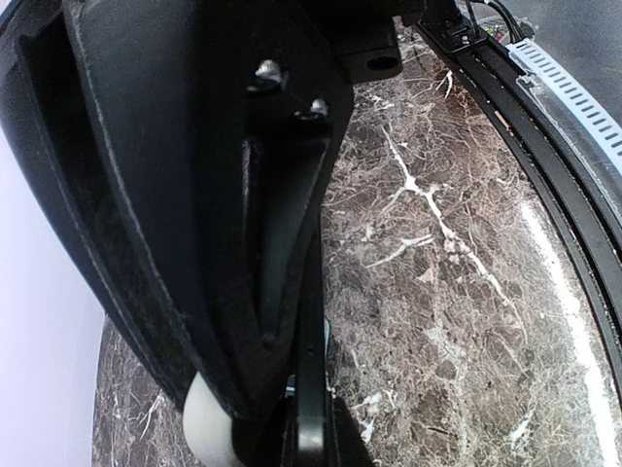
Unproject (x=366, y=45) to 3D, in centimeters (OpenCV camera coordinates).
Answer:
(1.4, -4.2, 6.4)

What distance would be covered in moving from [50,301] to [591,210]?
2.611 ft

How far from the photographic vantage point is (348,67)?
0.236 ft

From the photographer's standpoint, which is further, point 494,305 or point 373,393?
point 373,393

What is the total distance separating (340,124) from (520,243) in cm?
24.4

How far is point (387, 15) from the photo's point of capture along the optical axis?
61 mm

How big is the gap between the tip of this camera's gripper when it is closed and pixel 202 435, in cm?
4.6

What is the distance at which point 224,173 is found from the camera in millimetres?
40

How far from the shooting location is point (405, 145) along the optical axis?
14.12 inches

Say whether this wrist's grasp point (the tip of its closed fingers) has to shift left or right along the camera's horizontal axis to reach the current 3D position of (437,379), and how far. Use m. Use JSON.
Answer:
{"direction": "right", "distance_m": 0.104}

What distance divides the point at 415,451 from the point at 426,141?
30.7 cm

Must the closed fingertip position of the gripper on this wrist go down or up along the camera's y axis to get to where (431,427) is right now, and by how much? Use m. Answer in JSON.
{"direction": "down", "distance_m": 0.095}

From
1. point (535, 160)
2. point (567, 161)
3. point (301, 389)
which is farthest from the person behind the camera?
point (535, 160)

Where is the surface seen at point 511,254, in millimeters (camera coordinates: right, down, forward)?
(176, 16, 244)

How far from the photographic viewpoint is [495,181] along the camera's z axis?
0.917 feet

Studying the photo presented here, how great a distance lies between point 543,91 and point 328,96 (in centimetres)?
36.0

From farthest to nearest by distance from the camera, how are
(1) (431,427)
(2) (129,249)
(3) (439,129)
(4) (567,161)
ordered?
(3) (439,129) → (4) (567,161) → (1) (431,427) → (2) (129,249)

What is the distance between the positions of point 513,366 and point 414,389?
82 millimetres

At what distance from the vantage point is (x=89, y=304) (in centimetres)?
57.3

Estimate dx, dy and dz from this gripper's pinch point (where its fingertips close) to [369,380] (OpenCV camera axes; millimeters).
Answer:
(54, 70, 170)

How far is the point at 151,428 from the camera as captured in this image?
0.366 m

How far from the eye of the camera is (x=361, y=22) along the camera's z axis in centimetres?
6.3

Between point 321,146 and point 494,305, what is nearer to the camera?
point 321,146

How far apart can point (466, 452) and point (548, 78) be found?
1.278 ft

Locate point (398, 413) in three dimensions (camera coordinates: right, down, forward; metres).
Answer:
(0.077, 0.144, 0.236)

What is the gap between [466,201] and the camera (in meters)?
0.288
